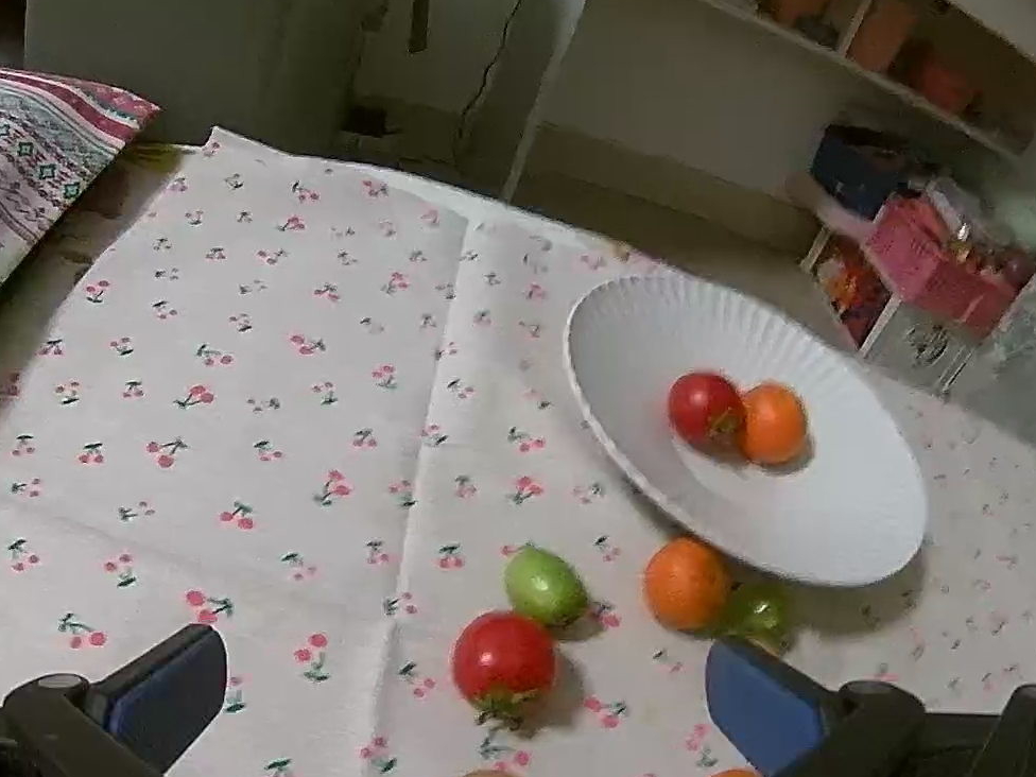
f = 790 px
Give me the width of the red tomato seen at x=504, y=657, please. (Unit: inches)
Around 1.3 inches.

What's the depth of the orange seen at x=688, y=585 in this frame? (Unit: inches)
Around 12.0 inches.

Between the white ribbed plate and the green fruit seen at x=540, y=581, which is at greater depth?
The white ribbed plate.

